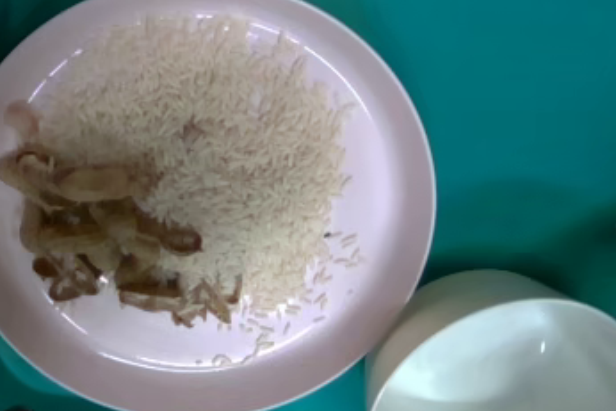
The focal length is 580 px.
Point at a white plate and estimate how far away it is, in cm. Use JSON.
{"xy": [157, 370], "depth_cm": 26.5}
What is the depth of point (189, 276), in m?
0.23
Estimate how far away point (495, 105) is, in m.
0.23
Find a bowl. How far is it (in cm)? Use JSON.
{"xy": [504, 353], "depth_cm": 28.5}
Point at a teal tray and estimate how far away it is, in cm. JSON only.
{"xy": [591, 38], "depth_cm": 22.7}
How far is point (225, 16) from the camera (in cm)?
20.2
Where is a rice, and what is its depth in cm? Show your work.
Pixel: (180, 100)
Endpoints: (107, 30), (328, 255)
Apparent size = sqrt((328 - 107)^2 + (255 - 30)^2) = 315 px
Physical size: about 12.4 cm
Distance from the camera = focal length * physical size / apparent size = 580 * 12.4 / 315 = 22.8 cm
